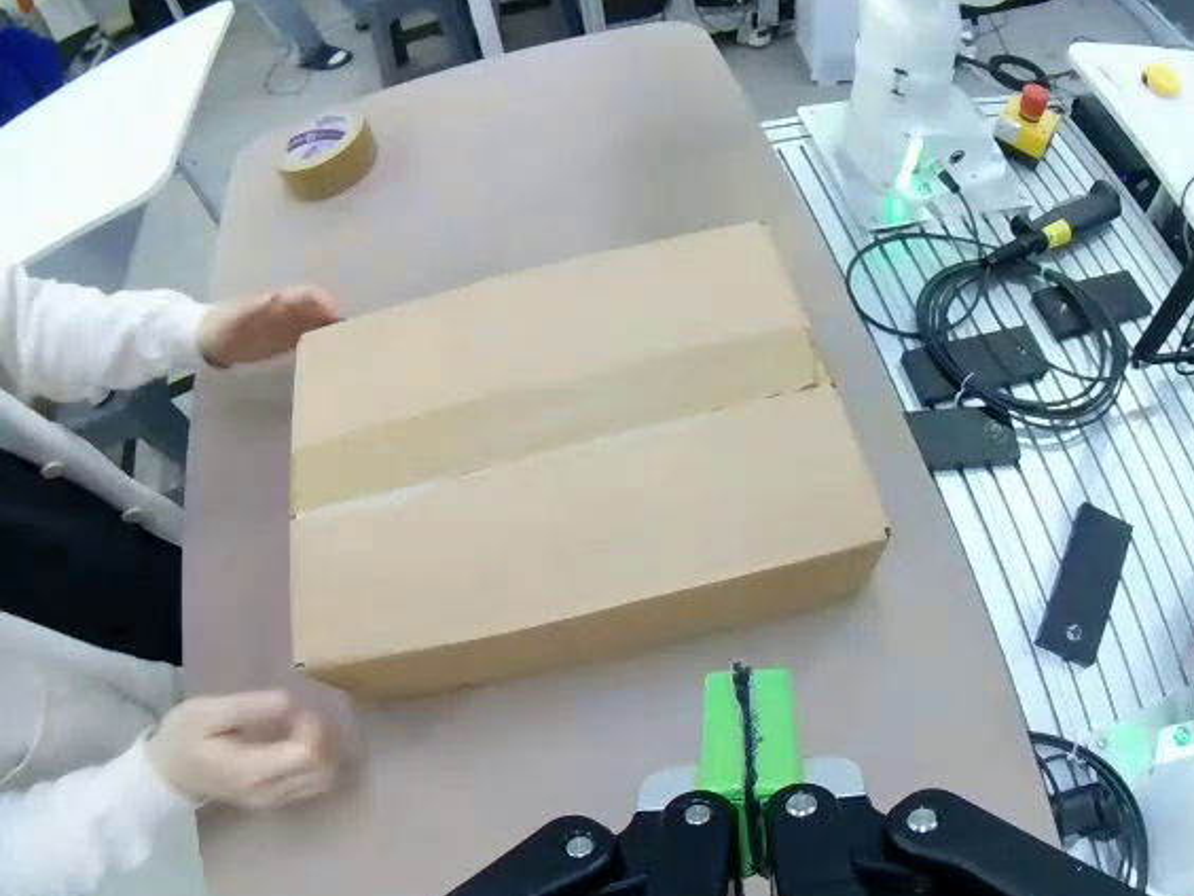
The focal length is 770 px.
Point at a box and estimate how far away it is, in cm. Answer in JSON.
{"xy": [589, 456], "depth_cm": 44.5}
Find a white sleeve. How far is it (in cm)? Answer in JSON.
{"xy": [77, 827], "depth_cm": 35.1}
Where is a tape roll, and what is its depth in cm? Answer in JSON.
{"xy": [331, 149], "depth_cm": 67.2}
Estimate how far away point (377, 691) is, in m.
0.47
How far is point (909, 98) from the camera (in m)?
0.72
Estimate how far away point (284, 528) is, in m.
0.56
